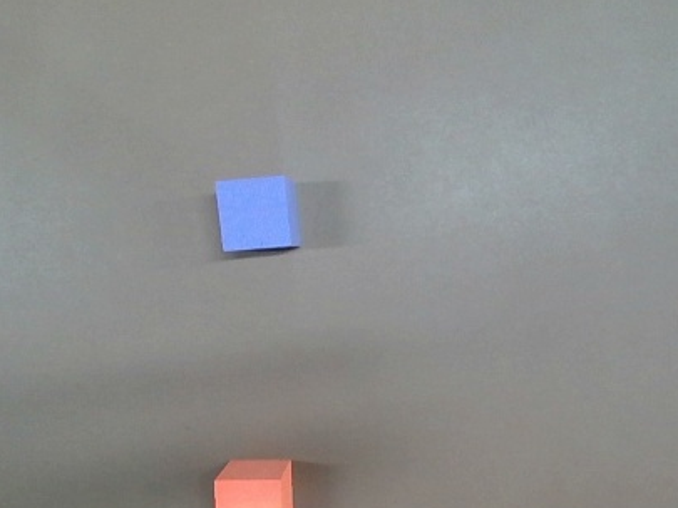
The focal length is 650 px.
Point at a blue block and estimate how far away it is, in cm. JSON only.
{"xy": [256, 207], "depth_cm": 55.0}
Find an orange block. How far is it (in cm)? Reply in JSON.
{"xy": [253, 488], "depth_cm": 58.9}
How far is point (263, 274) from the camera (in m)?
0.622
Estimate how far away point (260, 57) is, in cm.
59.0
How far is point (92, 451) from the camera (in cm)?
65.4
